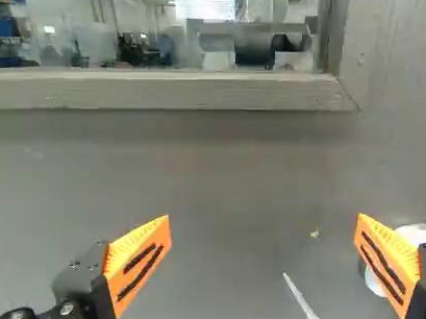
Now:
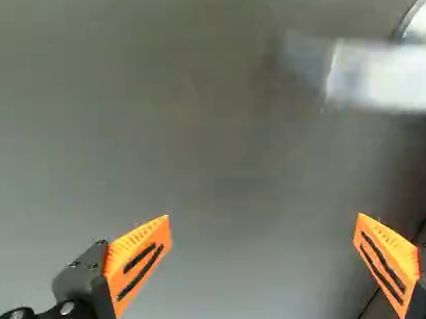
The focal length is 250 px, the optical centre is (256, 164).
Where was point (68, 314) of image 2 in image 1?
on the gripper
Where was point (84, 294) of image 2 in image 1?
on the gripper
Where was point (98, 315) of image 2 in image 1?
on the gripper
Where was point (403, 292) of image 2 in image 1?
on the gripper
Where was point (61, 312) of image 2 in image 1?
on the gripper
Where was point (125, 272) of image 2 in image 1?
on the gripper
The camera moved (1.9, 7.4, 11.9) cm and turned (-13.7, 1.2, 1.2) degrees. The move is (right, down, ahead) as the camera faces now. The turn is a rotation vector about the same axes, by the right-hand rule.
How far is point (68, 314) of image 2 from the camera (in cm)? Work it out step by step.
Same point in image 1: it moves with the camera, so can't triangulate
Estimated depth: about 10.1 cm
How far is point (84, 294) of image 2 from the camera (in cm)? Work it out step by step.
Same point in image 1: it moves with the camera, so can't triangulate
Estimated depth: about 10.9 cm
